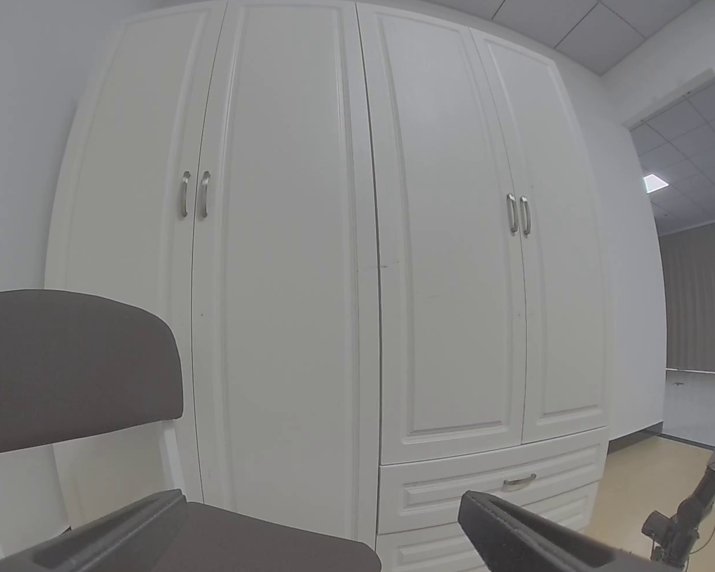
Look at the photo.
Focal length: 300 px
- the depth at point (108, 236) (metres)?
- 0.554 metres
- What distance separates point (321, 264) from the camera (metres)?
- 0.642 metres
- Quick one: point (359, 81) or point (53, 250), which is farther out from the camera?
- Point (359, 81)
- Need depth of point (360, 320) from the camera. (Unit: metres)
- 0.639 metres
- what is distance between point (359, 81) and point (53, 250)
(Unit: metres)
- 0.881 metres
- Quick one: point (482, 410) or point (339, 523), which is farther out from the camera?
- Point (482, 410)
